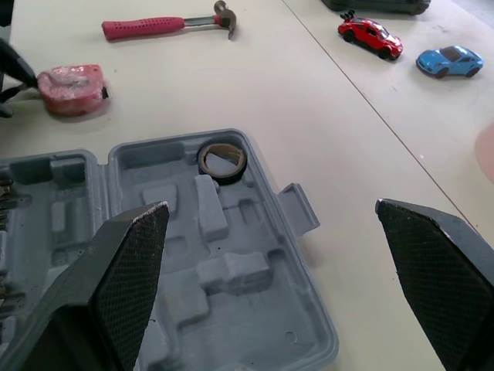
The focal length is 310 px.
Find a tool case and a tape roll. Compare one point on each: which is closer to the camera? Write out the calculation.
Tool case: at (239, 305), depth ≈ 20.4 cm
Tape roll: at (228, 158), depth ≈ 27.8 cm
Compare the depths: 20.4 < 27.8
Closer to the camera: tool case
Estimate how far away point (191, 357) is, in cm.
18.2
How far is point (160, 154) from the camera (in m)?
0.27
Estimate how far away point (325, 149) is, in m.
0.31
